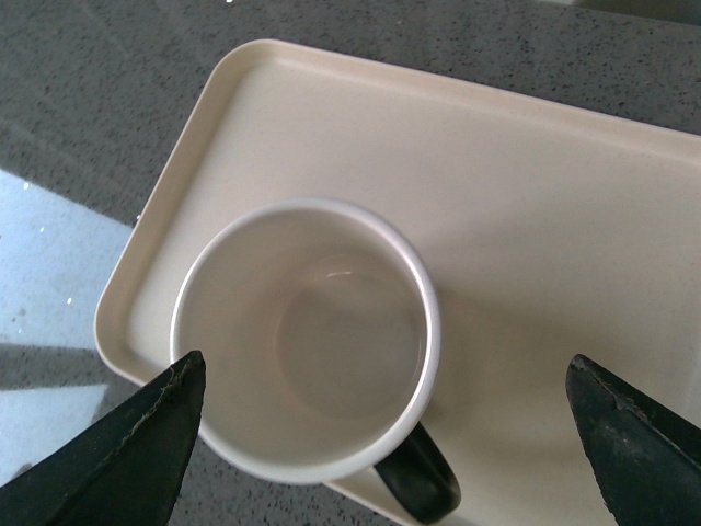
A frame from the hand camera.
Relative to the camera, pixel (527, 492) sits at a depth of 20 centimeters.
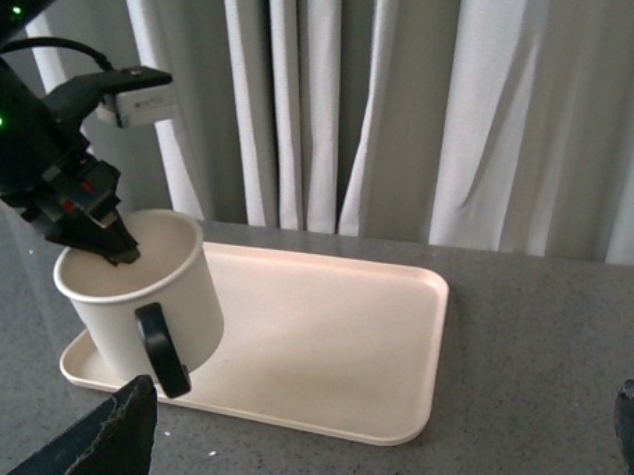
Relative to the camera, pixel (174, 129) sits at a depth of 63 centimeters.
